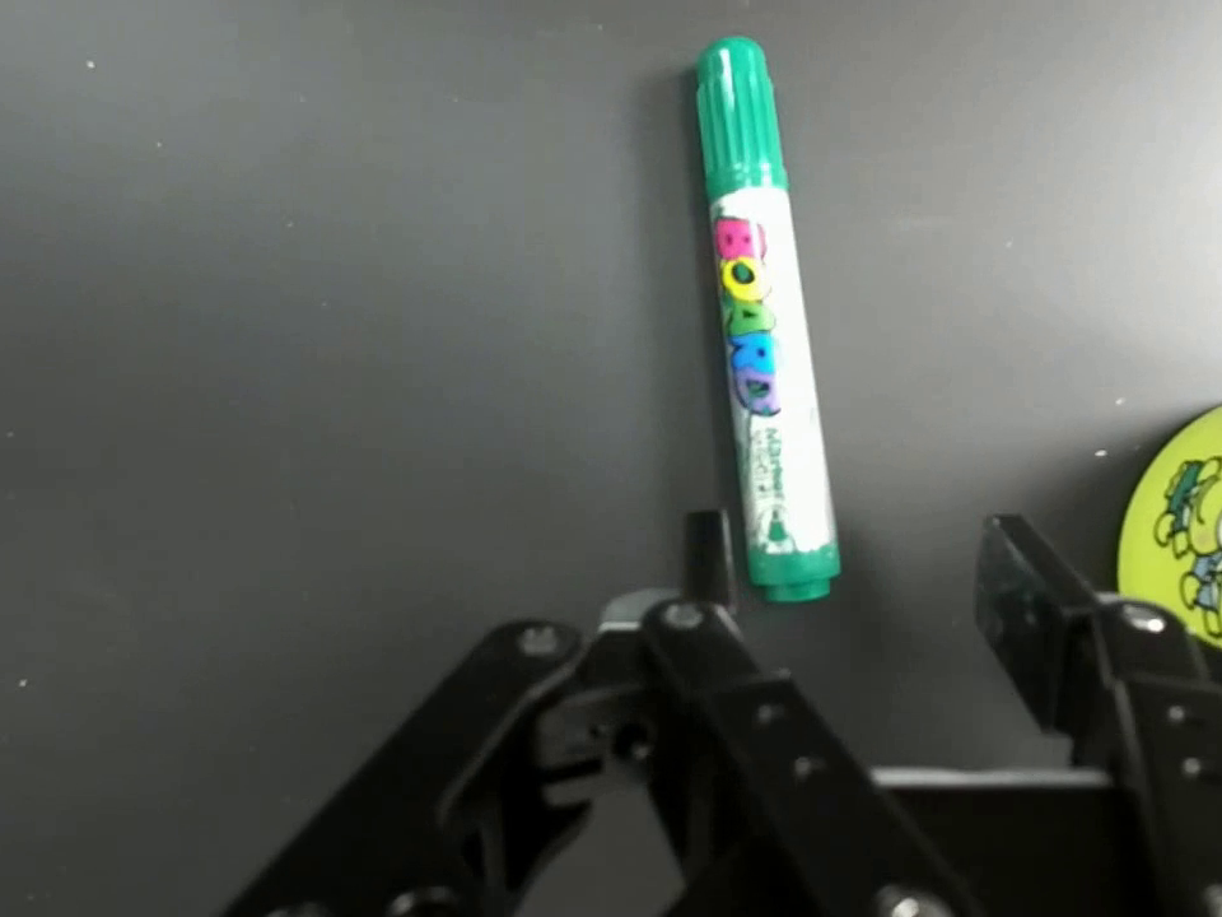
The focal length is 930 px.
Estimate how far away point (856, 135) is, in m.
0.213
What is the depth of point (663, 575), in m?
0.209
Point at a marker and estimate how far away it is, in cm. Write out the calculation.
Position in the image: (769, 333)
Opposite edges: (721, 325), (805, 315)
Apparent size = √((805 - 721)² + (325 - 315)²) = 85 px
Physical size ≈ 1.8 cm
Depth = focal length × physical size / apparent size = 930 × 1.8 / 85 = 19.7 cm
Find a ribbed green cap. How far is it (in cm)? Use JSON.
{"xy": [738, 113], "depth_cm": 19.6}
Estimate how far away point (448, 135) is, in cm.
20.4
